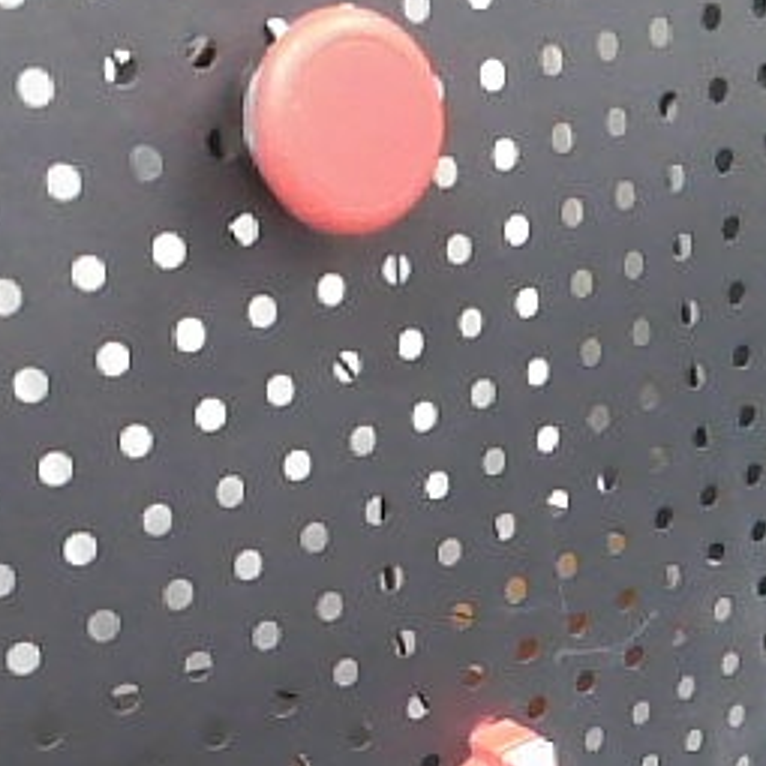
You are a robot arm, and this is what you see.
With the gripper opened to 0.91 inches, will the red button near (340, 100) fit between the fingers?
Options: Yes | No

No

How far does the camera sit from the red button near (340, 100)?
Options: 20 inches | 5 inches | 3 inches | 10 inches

10 inches

